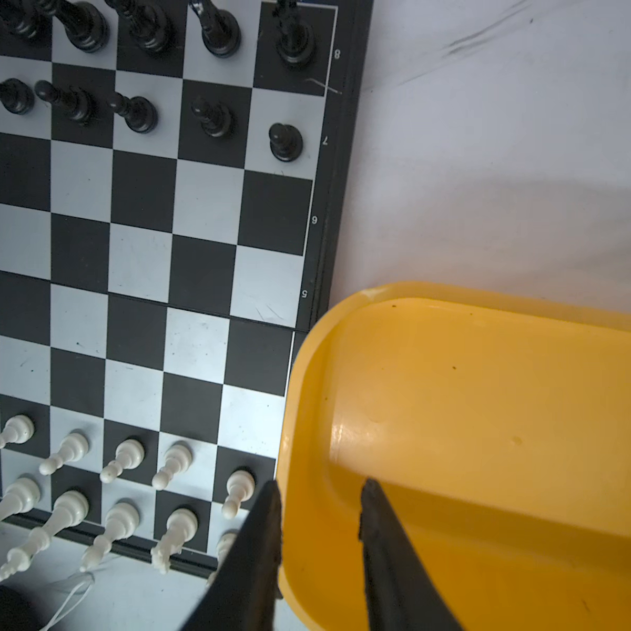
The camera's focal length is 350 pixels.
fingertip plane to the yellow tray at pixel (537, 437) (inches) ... 3.1
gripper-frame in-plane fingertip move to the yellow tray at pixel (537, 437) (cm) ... right: 12.4, down: 6.5
